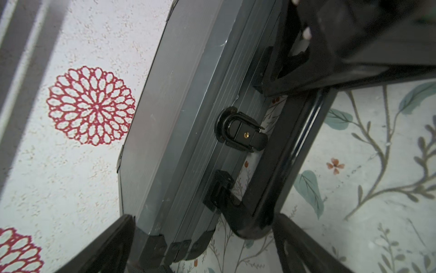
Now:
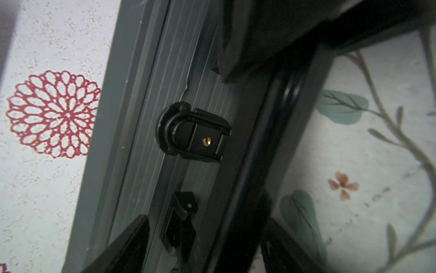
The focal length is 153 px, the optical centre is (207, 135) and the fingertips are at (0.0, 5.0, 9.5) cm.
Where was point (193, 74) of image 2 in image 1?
[243, 88]
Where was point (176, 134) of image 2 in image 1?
[230, 127]
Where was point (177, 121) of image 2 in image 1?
[231, 119]
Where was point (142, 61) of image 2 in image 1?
[217, 79]
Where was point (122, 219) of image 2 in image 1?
[184, 184]
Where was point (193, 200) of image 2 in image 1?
[230, 176]
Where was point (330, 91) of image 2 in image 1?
[330, 109]
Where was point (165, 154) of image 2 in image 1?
[217, 141]
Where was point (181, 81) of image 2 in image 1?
[234, 92]
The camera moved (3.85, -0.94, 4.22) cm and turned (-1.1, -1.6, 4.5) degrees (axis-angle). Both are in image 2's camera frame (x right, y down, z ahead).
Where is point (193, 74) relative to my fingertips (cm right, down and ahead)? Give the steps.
Match in image 1: (243, 88)
Lens distortion: small
With the camera's turn undone = (243, 88) rotated by (1.1, 1.6, -4.5) degrees = (244, 82)
Disparity in x = 244 − 193 = 51 px
Pixels from centre = 244 − 207 = 37 px
Depth = (focal length × move right − pixels from centre × move ahead) / disparity = (153 × 3.85 − 37 × 4.22) / 51 = (589.05 − 156.14) / 51 = 432.91 / 51 = 8.5 cm
Right of the camera ≈ -0.8 cm
Down from the camera ≈ -3.1 cm
From the fingertips = (right, down, depth) − fingertips = (-0.8, -3.1, 8.5) − (0.0, 5.0, 9.5) = (-0.8, -8.1, -1.0) cm
Between the fingers? no
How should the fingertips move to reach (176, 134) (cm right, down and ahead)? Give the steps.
Match in image 1: (230, 127)
Lens distortion: small
With the camera's turn undone = (230, 127) rotated by (1.1, 1.6, -4.5) degrees = (234, 122)
Disparity in x = 234 − 176 = 58 px
Pixels from centre = 234 − 207 = 27 px
Depth = (focal length × move right − pixels from centre × move ahead) / disparity = (153 × 3.85 − 27 × 4.22) / 58 = (589.05 − 113.94) / 58 = 475.11 / 58 = 8.2 cm
Right of the camera = (x − centre x) × depth / focal length = (176 − 207) × 8.2 / 153 = -1.7 cm
Down from the camera = (y − centre y) × depth / focal length = (134 − 135) × 8.2 / 153 = -0.1 cm
From the fingertips = (right, down, depth) − fingertips = (-1.7, -0.1, 8.2) − (0.0, 5.0, 9.5) = (-1.7, -5.1, -1.3) cm
Between the fingers? no
